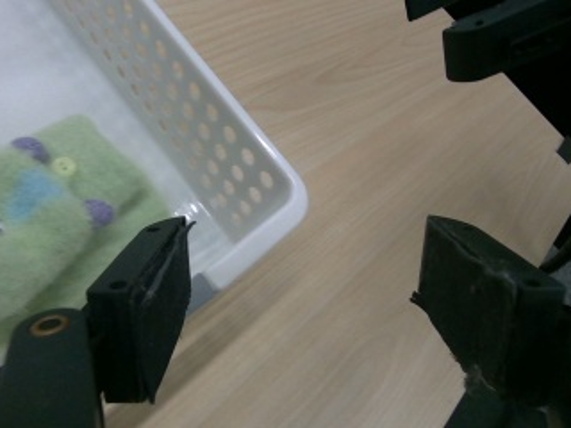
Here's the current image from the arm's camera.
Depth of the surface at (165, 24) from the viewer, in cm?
19.4

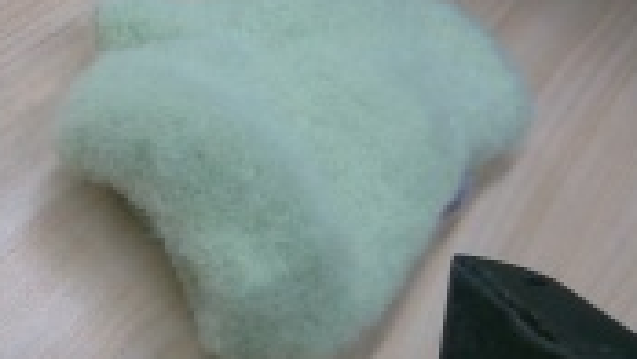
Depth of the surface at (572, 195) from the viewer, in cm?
21.1

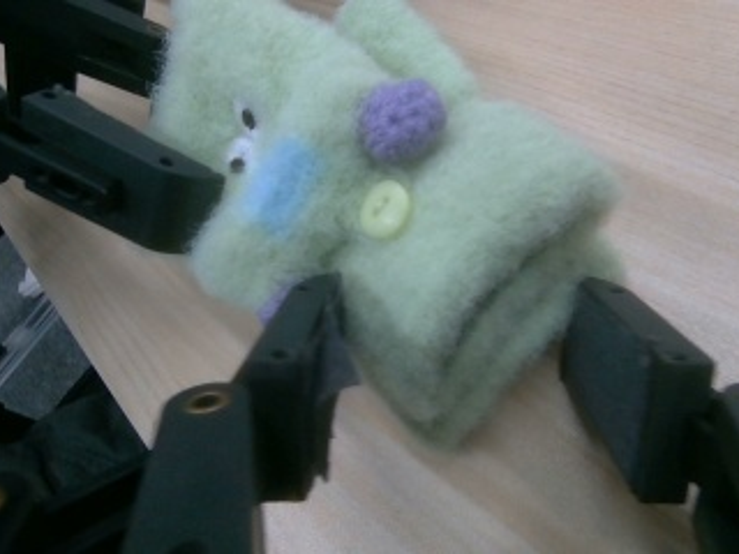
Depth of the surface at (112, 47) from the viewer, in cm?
15.0

